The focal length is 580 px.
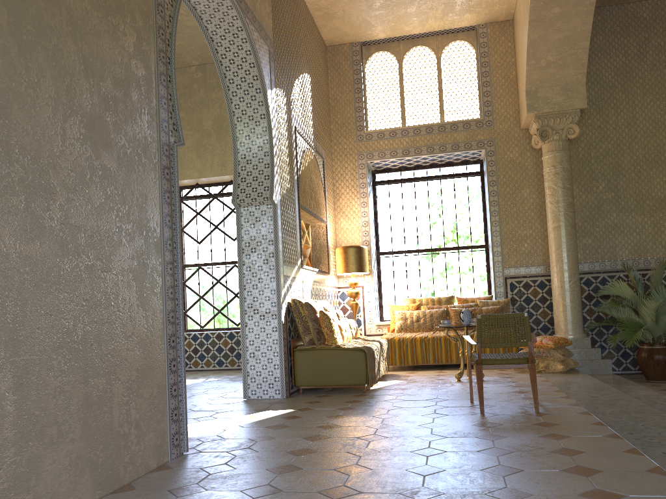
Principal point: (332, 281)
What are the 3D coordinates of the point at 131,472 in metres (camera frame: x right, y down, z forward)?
(-1.67, 1.59, 4.78)

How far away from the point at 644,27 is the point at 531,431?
11.2 meters

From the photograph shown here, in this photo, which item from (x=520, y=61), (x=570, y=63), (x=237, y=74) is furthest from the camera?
(x=520, y=61)

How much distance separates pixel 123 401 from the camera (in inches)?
186

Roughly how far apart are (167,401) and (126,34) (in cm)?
335

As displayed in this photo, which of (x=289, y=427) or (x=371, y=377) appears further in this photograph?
(x=371, y=377)

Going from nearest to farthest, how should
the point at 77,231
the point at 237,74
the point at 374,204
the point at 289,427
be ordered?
the point at 77,231 < the point at 289,427 < the point at 237,74 < the point at 374,204

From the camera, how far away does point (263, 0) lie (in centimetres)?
933

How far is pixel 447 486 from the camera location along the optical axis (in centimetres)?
425

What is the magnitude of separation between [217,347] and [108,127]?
34.1 ft

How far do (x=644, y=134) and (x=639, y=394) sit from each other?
6.69 m

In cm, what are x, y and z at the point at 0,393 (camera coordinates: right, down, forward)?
(-200, 67, 346)

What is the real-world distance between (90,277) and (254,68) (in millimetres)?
5578

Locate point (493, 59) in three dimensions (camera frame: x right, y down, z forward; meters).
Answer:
(3.79, -5.24, 13.56)

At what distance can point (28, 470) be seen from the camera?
3645 mm

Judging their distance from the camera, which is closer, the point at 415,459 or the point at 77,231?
the point at 77,231

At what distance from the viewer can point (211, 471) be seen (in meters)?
4.98

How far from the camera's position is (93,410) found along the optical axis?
171 inches

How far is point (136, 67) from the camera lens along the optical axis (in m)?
5.26

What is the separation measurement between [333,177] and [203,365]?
19.0 ft

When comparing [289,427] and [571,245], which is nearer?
[289,427]

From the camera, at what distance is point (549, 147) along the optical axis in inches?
488

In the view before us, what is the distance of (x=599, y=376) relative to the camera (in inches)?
444
